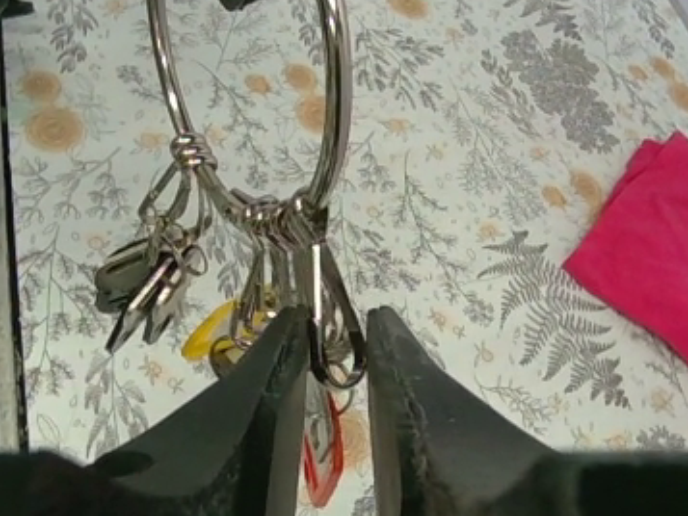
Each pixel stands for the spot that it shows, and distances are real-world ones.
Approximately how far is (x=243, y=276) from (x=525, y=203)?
252 mm

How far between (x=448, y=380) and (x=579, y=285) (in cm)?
52.3

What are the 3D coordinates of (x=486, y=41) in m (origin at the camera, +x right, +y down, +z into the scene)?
(0.137, -0.209, 0.717)

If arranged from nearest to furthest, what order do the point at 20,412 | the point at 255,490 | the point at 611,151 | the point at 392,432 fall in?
the point at 255,490 → the point at 392,432 → the point at 20,412 → the point at 611,151

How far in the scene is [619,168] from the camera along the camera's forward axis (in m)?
0.680

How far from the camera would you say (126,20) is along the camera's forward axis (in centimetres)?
59.7

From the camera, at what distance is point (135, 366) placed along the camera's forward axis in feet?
1.520

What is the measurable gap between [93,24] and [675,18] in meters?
0.629

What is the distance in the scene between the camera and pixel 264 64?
2.025ft

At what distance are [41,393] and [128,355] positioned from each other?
54 mm

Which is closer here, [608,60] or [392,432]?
[392,432]

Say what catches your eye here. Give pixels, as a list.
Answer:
- keyring (247, 43)
- yellowish tag (212, 326)

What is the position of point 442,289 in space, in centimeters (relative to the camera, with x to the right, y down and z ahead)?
(7.2, 2.3, 55.8)

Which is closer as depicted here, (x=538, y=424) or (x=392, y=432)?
(x=392, y=432)

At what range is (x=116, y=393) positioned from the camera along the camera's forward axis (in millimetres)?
452

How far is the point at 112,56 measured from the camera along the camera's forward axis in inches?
22.65

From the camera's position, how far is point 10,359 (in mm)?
443

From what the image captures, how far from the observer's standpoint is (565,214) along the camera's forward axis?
2.077ft
